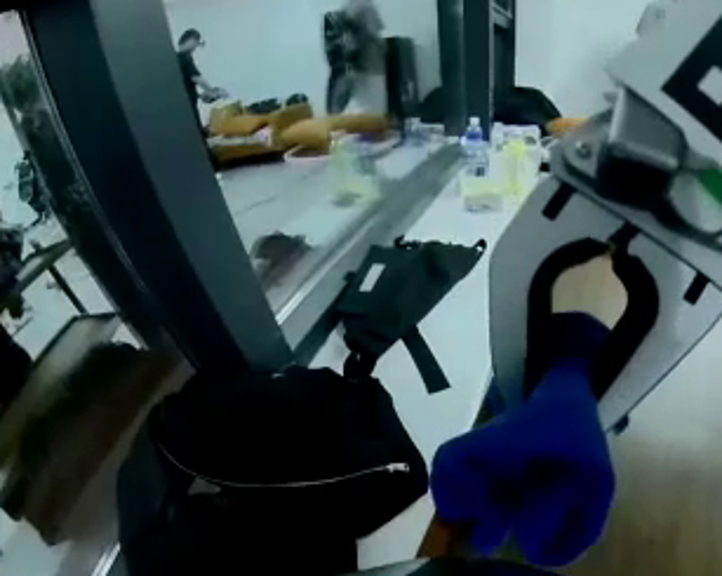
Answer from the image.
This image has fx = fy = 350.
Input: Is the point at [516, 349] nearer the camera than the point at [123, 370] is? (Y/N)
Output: Y
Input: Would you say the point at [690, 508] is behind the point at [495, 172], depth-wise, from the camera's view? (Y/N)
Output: N
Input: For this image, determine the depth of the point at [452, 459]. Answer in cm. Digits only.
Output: 11.1
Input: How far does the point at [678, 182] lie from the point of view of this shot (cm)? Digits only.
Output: 9.6
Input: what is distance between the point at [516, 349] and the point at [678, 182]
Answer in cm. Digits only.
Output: 9.1
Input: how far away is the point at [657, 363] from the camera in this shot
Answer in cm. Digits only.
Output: 10.9
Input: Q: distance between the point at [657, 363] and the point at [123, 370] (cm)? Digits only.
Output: 61.5
